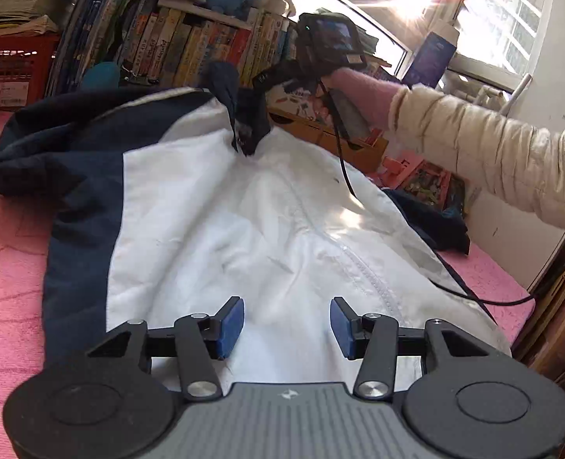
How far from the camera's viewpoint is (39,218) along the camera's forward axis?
0.527 ft

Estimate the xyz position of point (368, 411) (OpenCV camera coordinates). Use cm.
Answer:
(1.8, 3.9, 5.2)

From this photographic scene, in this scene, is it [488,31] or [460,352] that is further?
[488,31]

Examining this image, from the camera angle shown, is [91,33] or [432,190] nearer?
[91,33]

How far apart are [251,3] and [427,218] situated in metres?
0.587

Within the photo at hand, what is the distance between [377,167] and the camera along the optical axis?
82.9 cm

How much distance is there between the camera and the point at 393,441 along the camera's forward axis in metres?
0.042

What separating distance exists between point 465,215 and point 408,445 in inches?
34.97

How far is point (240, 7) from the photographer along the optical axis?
482 millimetres

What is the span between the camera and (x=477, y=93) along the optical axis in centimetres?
72.2

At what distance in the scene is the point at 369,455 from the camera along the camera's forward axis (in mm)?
39

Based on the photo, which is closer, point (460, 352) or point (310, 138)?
point (460, 352)

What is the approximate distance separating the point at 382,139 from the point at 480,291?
0.561m

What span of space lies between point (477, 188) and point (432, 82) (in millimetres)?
353

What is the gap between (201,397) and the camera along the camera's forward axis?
0.057 m

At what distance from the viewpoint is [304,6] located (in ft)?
2.002

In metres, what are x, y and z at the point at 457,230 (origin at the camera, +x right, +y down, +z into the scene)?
(0.362, 0.000, 0.526)
